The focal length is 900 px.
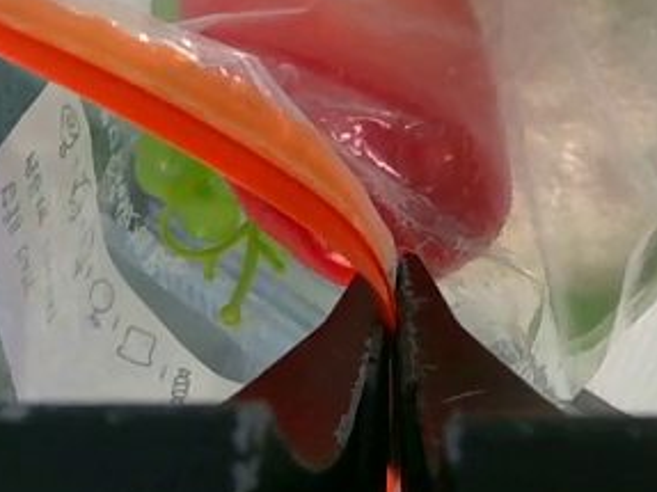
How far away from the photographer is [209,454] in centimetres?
3.4

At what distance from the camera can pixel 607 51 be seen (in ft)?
0.70

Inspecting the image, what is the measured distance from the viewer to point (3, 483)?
3.3 centimetres

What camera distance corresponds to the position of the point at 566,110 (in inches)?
8.38

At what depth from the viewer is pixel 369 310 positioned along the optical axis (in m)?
0.12

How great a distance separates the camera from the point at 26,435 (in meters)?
0.04

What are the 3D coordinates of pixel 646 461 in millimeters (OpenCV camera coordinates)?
(11, 8, 32)

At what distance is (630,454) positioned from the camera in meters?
0.03

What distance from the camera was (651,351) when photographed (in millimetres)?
344

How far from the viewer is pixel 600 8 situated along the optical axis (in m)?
0.21
